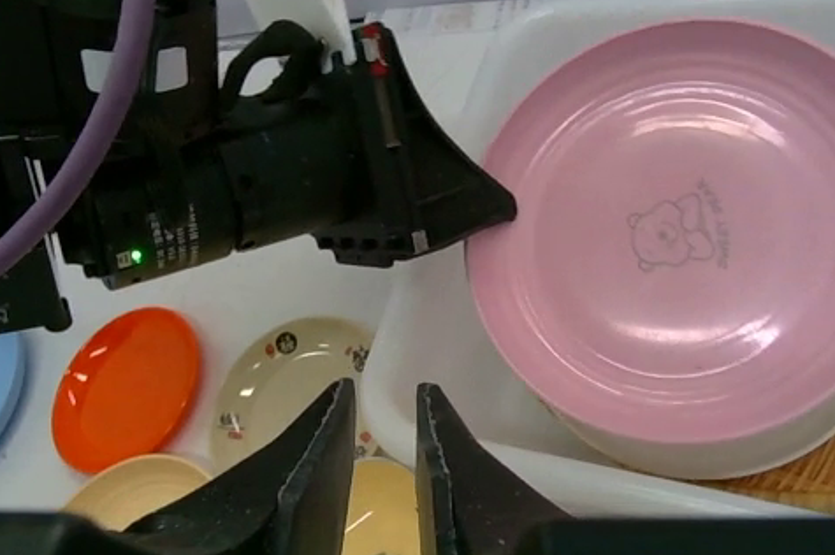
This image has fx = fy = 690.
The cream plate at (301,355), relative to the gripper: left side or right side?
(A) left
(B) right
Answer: (A)
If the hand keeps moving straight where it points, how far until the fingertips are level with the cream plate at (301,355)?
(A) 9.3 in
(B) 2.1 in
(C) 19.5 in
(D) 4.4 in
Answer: (A)
